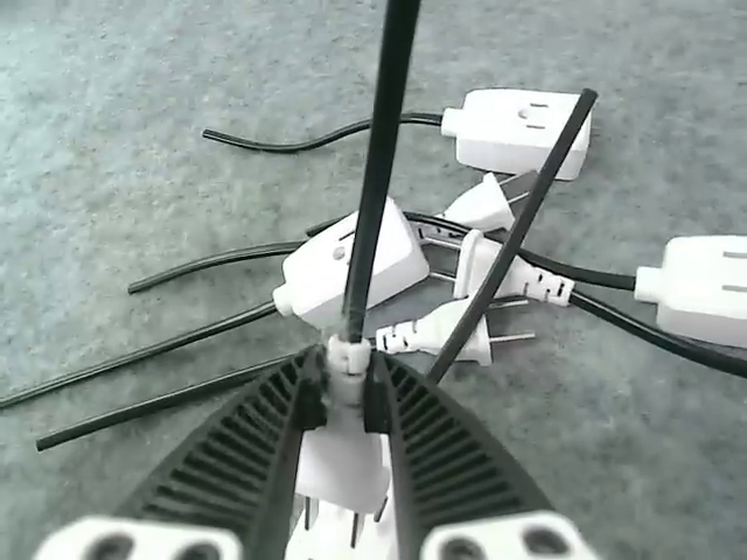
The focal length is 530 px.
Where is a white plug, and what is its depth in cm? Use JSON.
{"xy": [698, 286], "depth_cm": 14.9}
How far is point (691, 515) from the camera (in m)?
0.138
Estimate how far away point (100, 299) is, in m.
0.238
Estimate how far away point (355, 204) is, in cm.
22.5
